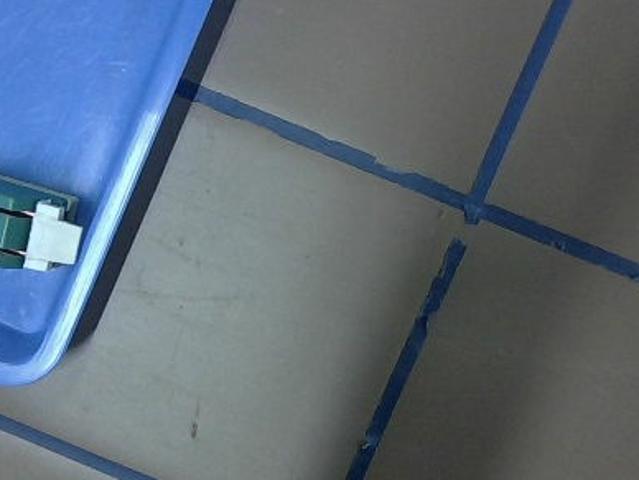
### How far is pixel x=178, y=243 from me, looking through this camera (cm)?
45.2 cm

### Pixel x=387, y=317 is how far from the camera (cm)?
45.4 cm

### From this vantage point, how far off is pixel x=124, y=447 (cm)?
47.1 cm

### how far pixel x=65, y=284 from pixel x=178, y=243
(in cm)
6.9 cm

